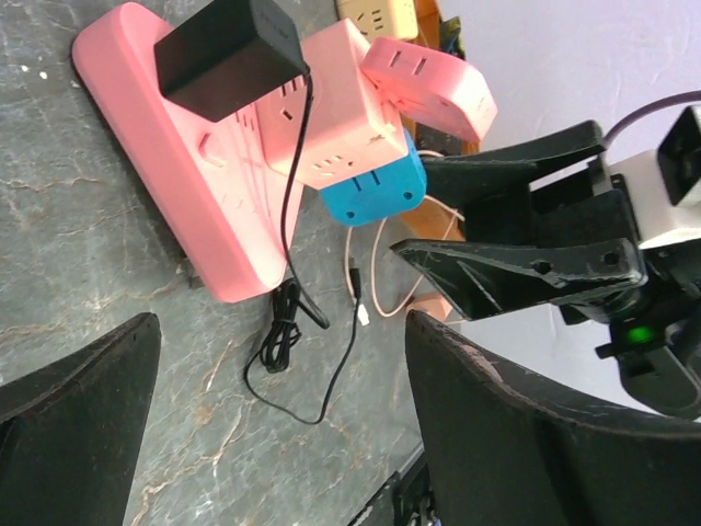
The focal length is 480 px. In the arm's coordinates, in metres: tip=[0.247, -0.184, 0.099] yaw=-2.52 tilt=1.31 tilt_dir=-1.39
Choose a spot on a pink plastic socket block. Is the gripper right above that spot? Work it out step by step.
Pink plastic socket block: pixel (216, 189)
Going straight down, the gripper lands at: (96, 331)
Offset right in the picture ≈ 0.022 m
Offset up in the picture ≈ 0.059 m
Picture right, in the arm's axes = (cos(yaw), sin(yaw)) = (cos(-2.52), sin(-2.52)) = (-0.813, -0.582)
Picture up, in the arm's axes = (-sin(yaw), cos(yaw)) = (0.582, -0.813)
Move = offset right × picture right + offset up × picture up = 0.022 × (-0.813, -0.582) + 0.059 × (0.582, -0.813) = (0.016, -0.061) m
Target = tip + move = (0.247, -0.184) + (0.016, -0.061) = (0.263, -0.245) m
Distance to move = √(0.016² + (-0.061)²) = 0.063 m
Lined up (within 0.02 m)? 0.063 ≥ 0.02, so no
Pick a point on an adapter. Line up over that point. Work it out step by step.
Adapter: pixel (229, 55)
Going straight down, the gripper lands at: (96, 331)
Offset right in the picture ≈ -0.005 m (as if seen from straight overhead; perspective puts the point's pixel right of the landing spot)
Offset up in the picture ≈ 0.097 m
Picture right, in the arm's axes = (cos(yaw), sin(yaw)) = (cos(-2.52), sin(-2.52)) = (-0.813, -0.582)
Picture up, in the arm's axes = (-sin(yaw), cos(yaw)) = (0.582, -0.813)
Move = offset right × picture right + offset up × picture up = -0.005 × (-0.813, -0.582) + 0.097 × (0.582, -0.813) = (0.061, -0.076) m
Target = tip + move = (0.247, -0.184) + (0.061, -0.076) = (0.308, -0.260) m
Distance to move = √(0.061² + (-0.076)²) = 0.097 m
Lined up before moving (within 0.02 m)? 0.097 ≥ 0.02, so no
